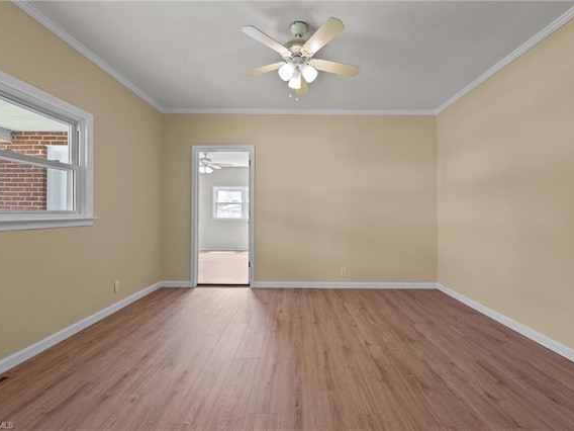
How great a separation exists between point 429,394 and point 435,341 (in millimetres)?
799

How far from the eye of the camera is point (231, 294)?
12.3 feet

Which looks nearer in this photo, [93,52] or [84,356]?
[84,356]

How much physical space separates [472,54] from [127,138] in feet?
12.6

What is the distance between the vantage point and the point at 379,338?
2.41m

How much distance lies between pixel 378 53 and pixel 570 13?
55.0 inches

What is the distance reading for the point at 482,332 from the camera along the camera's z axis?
2.52 meters

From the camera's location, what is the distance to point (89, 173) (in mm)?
2698

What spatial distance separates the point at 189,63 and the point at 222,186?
5.76m

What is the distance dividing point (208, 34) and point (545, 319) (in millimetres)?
3786

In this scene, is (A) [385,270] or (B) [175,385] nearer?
(B) [175,385]

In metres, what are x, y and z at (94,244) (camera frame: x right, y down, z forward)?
(-1.93, 0.29, 2.77)

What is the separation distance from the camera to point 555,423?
4.67ft

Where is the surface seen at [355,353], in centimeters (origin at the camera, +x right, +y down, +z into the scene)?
(55, 111, 215)

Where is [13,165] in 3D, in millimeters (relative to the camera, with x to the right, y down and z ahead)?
(-2047, -374, 2085)

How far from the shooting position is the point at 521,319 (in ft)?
8.15

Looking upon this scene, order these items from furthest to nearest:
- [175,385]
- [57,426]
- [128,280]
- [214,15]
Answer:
[128,280]
[214,15]
[175,385]
[57,426]

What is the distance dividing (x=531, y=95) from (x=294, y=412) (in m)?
3.21

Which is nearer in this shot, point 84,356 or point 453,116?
point 84,356

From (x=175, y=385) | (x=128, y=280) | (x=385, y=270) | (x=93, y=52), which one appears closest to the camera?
(x=175, y=385)

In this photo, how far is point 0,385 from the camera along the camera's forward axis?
5.83ft

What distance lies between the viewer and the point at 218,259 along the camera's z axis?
681 cm

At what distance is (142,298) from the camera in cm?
354
